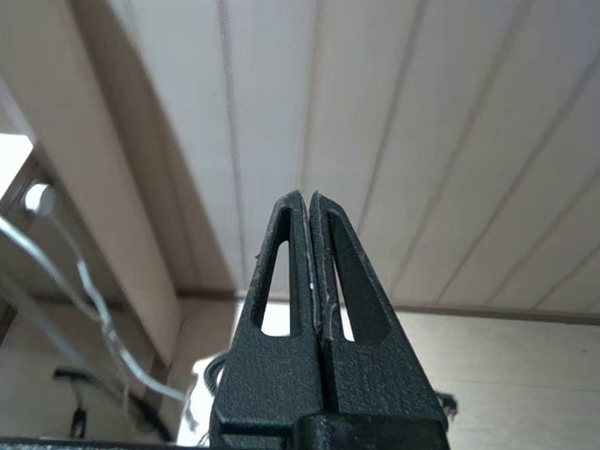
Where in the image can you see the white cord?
(58,273)

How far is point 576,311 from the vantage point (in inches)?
47.43

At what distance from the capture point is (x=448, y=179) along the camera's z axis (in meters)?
0.816

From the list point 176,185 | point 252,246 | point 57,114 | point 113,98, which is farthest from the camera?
point 252,246

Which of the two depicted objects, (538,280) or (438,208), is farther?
(538,280)

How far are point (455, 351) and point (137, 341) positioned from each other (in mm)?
899

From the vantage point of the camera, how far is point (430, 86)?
65.5 cm

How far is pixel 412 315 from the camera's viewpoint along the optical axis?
127.9cm

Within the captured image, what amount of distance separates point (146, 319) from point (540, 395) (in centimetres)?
100.6

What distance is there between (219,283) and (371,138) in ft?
2.248

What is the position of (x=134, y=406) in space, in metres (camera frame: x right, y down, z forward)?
(-0.425, 0.465, 1.086)

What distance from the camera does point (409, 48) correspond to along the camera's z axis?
60.8 cm

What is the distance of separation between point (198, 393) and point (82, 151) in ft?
2.706

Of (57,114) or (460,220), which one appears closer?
(57,114)

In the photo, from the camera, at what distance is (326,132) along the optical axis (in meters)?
0.745

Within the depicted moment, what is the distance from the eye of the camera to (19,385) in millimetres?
1197

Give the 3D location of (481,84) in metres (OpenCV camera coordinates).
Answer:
(0.259, -0.203, 0.645)

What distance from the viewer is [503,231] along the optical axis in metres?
0.937
